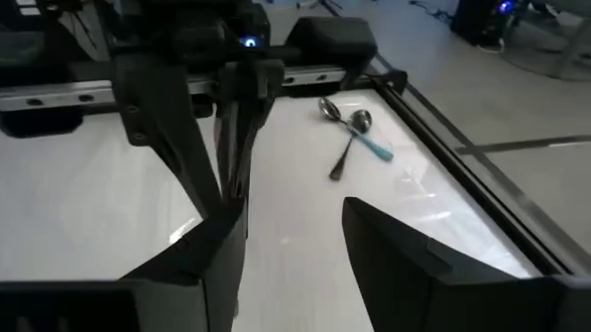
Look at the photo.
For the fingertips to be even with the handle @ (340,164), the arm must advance 36 centimeters.
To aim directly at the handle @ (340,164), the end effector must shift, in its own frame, down.
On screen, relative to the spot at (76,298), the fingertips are higher.
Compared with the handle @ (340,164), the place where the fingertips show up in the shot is lower.
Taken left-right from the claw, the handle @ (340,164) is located 9 centimeters to the right.
